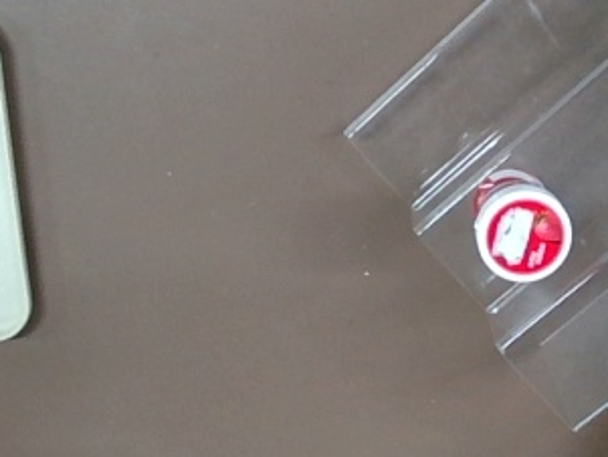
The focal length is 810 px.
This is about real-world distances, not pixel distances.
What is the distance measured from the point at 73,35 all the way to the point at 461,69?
27.9 cm

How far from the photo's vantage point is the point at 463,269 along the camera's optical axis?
0.577 meters

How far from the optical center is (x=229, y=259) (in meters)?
0.630

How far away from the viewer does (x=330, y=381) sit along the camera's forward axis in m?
0.643

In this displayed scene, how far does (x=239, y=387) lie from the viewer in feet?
2.156

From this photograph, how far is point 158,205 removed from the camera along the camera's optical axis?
0.628 m

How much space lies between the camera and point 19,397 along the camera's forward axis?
0.691 metres

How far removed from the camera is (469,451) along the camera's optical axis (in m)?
0.639

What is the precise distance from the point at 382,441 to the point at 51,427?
27.1 centimetres

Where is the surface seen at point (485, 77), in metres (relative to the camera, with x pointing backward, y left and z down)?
(-0.562, -0.130, -0.108)

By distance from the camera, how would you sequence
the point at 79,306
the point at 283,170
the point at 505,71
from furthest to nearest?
the point at 79,306
the point at 283,170
the point at 505,71

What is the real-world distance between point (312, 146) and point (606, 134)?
0.216 m

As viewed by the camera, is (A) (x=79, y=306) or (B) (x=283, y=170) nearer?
(B) (x=283, y=170)

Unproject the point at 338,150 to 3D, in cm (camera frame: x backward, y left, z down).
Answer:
(-59.5, -2.6, -5.7)

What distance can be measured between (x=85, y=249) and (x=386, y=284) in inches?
9.16

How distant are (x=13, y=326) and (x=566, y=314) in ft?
1.403

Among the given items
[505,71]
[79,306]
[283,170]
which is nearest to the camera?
[505,71]

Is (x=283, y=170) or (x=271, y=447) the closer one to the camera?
(x=283, y=170)

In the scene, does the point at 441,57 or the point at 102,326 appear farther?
the point at 102,326

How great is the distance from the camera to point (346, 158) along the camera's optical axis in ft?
1.954

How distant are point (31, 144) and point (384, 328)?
0.298 m

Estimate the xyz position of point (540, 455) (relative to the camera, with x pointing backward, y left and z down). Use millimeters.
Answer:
(-631, -191, 185)

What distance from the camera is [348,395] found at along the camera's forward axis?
0.643 metres
